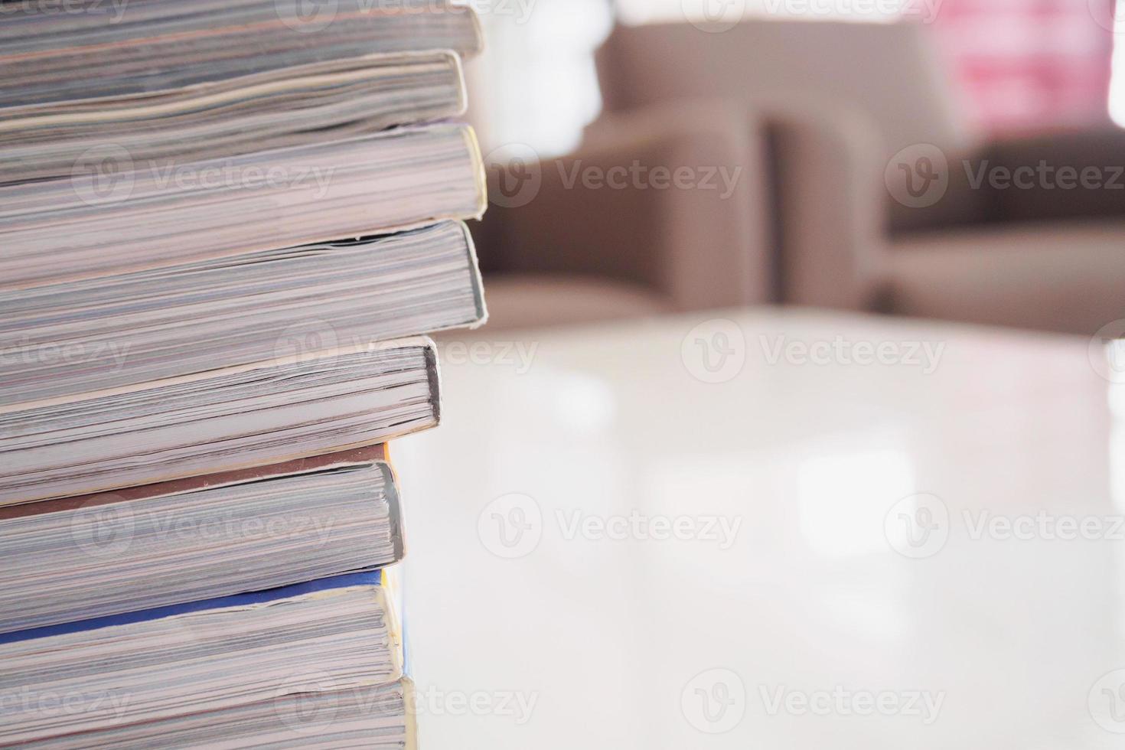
Input: distance from camera to the sofa cushion at (564, 301)? Answer in m.
Output: approx. 2.82 m
